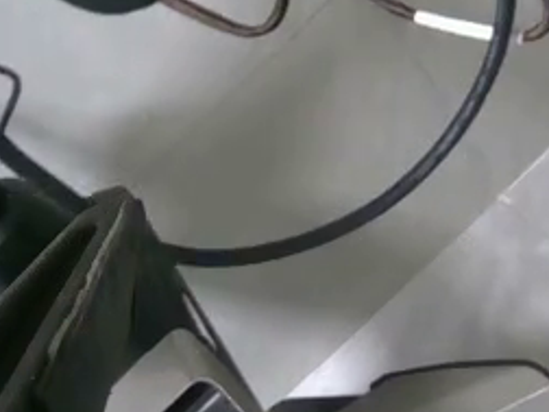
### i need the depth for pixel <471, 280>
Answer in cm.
About 91.8 cm from the camera.

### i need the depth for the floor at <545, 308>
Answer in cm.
About 82.2 cm from the camera.

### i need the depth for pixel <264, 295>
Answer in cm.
About 91.7 cm from the camera.

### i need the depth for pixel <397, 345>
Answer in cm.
About 95.4 cm from the camera.

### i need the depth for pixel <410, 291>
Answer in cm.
About 98.1 cm from the camera.

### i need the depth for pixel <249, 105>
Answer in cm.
About 76.7 cm from the camera.

